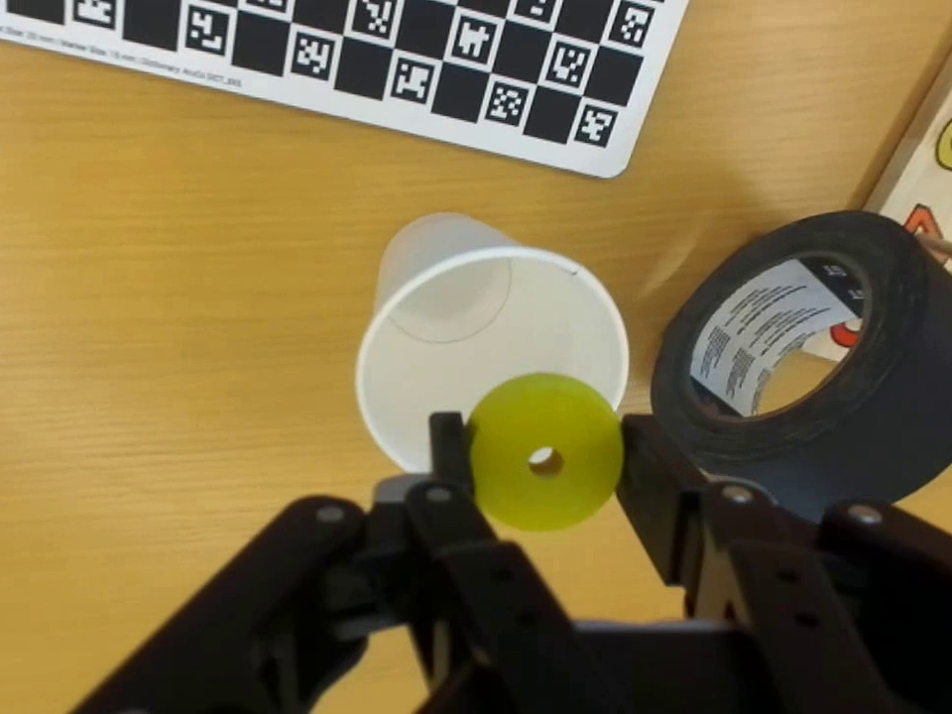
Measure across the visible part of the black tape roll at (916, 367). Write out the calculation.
Physical size ≈ 12.4 cm
Opposite edges: (719, 266), (932, 479)
Size in pixels = √((932 − 719)² + (479 − 266)²) = 301 px
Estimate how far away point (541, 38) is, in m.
0.287
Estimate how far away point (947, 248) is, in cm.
33.2
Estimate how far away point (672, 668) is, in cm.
8.9
